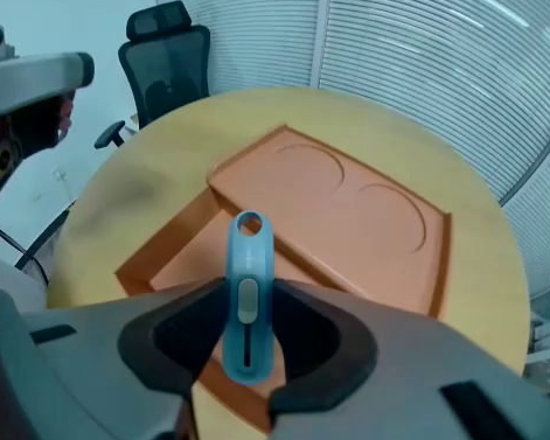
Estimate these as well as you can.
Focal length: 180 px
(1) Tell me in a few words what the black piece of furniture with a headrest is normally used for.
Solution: Sitting on, usually at a desk.
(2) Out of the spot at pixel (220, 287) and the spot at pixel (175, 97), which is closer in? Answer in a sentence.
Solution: The spot at pixel (220, 287) is in front.
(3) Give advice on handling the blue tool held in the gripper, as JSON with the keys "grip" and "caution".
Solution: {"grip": "hold it firmly by the sides of the blue body", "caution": "avoid pushing the grey slider, as it may extend a blade"}
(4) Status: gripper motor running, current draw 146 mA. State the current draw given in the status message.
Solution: 146 mA
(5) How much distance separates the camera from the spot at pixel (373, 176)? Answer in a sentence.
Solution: It's roughly 194 millimeters from the lens.
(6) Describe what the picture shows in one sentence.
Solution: A gripper holds a blue utility-knife-like tool with a grey slider above an open orange box on a round, light wood-coloured table, with a black office chair and window blinds in the background.
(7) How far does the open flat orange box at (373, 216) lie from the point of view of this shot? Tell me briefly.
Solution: Roughly 165 millimeters from the viewpoint.
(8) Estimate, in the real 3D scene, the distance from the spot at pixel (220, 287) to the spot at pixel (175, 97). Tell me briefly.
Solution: Somewhere around 1123 millimeters.
